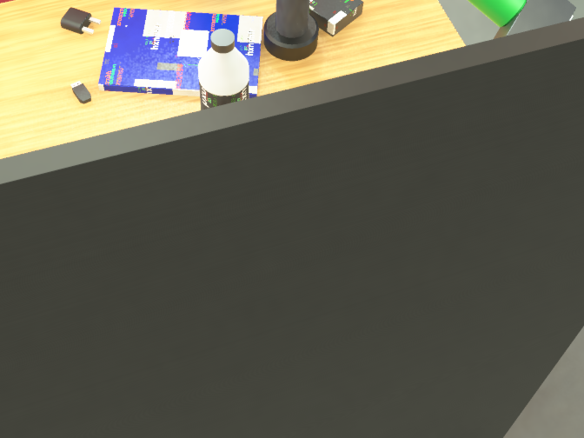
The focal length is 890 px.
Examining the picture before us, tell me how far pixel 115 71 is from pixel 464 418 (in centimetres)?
78.3

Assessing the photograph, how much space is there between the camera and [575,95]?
2.421 feet

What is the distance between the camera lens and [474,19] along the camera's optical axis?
244.6 cm

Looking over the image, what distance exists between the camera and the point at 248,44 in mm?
1334

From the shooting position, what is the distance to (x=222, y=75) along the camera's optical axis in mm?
1135

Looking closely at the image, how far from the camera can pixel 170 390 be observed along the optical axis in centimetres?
94.9

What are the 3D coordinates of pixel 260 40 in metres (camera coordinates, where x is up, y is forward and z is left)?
(0.268, 1.340, 0.048)

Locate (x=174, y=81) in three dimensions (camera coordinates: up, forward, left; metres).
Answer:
(0.199, 1.289, 0.170)

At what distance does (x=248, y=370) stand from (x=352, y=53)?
22.73 inches

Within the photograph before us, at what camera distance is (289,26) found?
1.30m

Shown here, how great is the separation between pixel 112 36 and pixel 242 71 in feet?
0.94

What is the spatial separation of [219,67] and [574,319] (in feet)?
1.95

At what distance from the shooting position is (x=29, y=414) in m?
0.88

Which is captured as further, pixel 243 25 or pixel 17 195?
pixel 243 25

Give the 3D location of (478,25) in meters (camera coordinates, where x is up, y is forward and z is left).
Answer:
(0.529, 2.435, -0.510)

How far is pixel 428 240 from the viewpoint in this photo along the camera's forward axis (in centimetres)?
86.7

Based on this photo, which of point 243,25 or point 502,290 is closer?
point 502,290

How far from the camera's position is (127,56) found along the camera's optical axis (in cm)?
131.1

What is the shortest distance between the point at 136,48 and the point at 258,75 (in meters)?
0.18

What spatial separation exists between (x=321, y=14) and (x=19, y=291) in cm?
80.1

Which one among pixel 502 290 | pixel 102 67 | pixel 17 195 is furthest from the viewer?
pixel 102 67

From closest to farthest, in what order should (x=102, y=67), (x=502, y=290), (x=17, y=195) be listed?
(x=17, y=195), (x=502, y=290), (x=102, y=67)

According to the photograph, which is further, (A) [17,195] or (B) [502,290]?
(B) [502,290]
